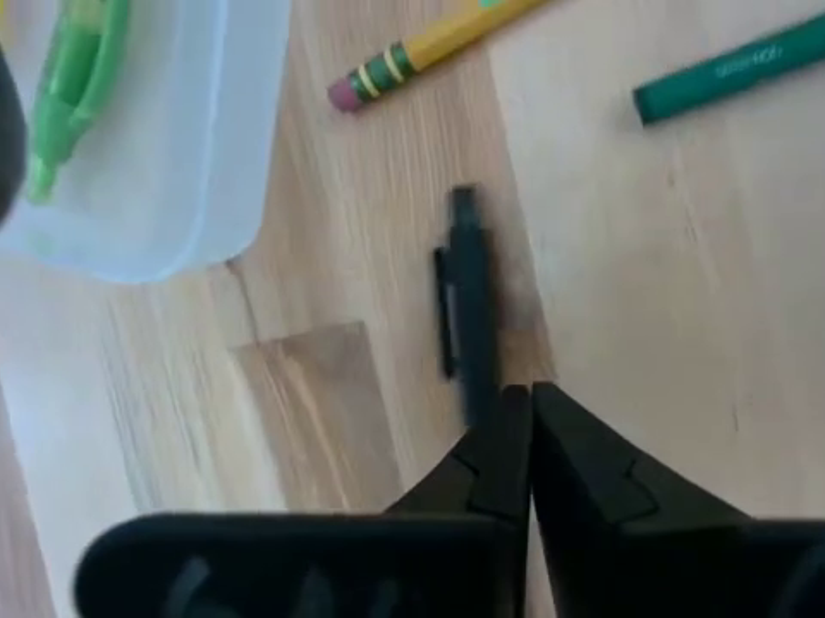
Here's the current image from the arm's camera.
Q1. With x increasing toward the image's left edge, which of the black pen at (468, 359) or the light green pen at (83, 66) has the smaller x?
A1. the black pen

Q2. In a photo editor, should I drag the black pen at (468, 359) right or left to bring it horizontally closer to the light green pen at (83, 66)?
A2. left

